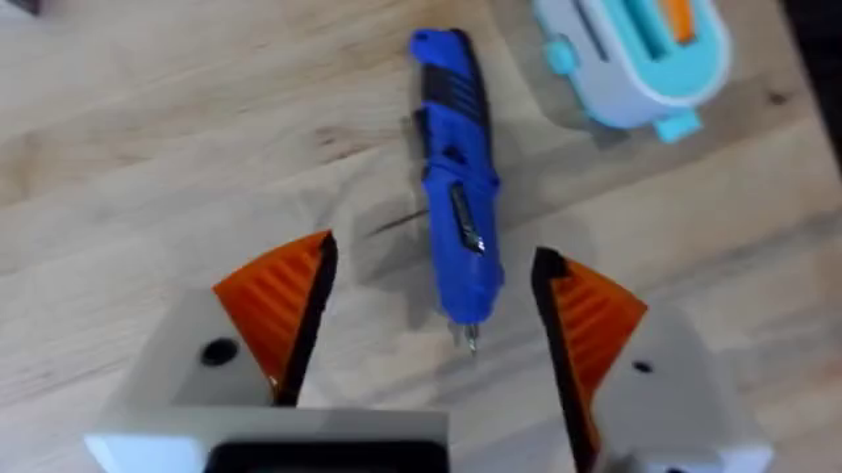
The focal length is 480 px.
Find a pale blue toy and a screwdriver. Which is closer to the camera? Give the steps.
Pale blue toy: at (637, 59), depth ≈ 27.5 cm
Screwdriver: at (458, 197), depth ≈ 31.8 cm
Comparison: 27.5 < 31.8
Closer: pale blue toy
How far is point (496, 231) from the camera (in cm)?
32.8
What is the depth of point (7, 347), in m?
0.34
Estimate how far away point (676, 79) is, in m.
0.28
